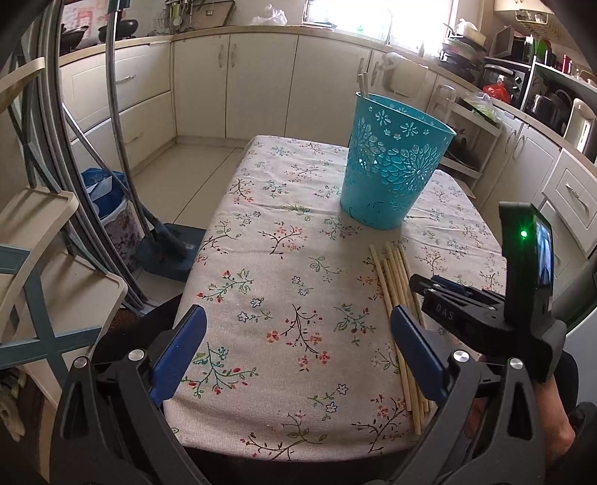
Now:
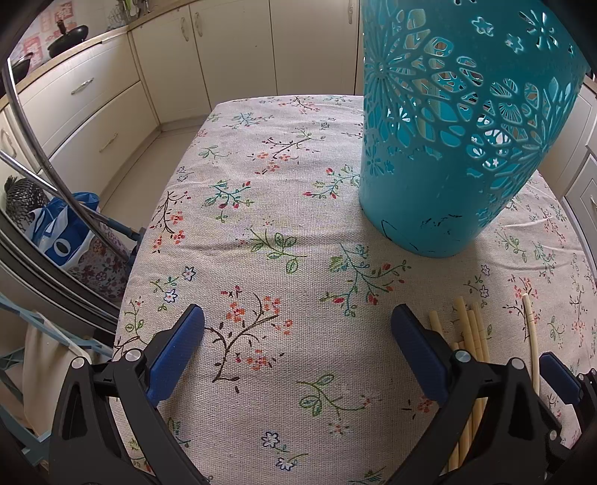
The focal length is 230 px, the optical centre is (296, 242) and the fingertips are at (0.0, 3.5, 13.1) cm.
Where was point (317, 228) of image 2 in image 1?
[318, 207]
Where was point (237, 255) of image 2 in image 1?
[281, 211]
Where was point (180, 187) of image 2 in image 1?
[246, 178]
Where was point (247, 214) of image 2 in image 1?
[285, 197]
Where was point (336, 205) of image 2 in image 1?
[328, 201]
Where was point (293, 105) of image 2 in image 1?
[308, 147]
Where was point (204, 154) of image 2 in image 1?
[257, 165]
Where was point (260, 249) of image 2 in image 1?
[292, 210]
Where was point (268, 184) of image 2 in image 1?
[295, 187]
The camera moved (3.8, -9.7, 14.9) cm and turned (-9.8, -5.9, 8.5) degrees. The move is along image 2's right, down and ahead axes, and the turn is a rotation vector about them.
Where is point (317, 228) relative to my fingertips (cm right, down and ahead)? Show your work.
Match in image 1: (318, 207)
Lens distortion: small
Corrected for the turn = (318, 207) rotated by (9.8, 5.9, -8.5) degrees = (335, 160)
Disparity in y = 160 - 228 = -68 px
Pixels from centre = 160 - 242 = -82 px
Depth = (focal length × move down - pixels from centre × move ahead) / disparity = (230 × (-9.7) - (-82) × 14.9) / (-68) = (-2231 - (-1221.8)) / (-68) = -1009.2 / (-68) = 14.8 cm
Right of the camera = (x - centre x) × depth / focal length = (317 - 296) × 14.8 / 230 = 1.4 cm
Down from the camera = (y - centre y) × depth / focal length = (228 - 242) × 14.8 / 230 = -0.9 cm
From the fingertips = (right, down, depth) - fingertips = (1.4, -0.9, 14.8) - (0.0, 3.5, 13.1) = (1.4, -4.4, 1.7) cm
Would closing now pinch that exact spot? no
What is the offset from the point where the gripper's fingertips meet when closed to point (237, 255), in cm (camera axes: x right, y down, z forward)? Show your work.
Match in image 1: (281, 211)
Lens distortion: small
Corrected for the turn = (281, 211) rotated by (9.8, 5.9, -8.5) degrees = (297, 171)
Disparity in y = 171 - 255 = -84 px
Pixels from centre = 171 - 242 = -71 px
Depth = (focal length × move down - pixels from centre × move ahead) / disparity = (230 × (-9.7) - (-71) × 14.9) / (-84) = (-2231 - (-1057.9)) / (-84) = -1173.1 / (-84) = 14.0 cm
Right of the camera = (x - centre x) × depth / focal length = (237 - 296) × 14.0 / 230 = -3.6 cm
Down from the camera = (y - centre y) × depth / focal length = (255 - 242) × 14.0 / 230 = 0.8 cm
From the fingertips = (right, down, depth) - fingertips = (-3.6, 0.8, 14.0) - (0.0, 3.5, 13.1) = (-3.6, -2.7, 0.9) cm
Would closing now pinch that exact spot? no
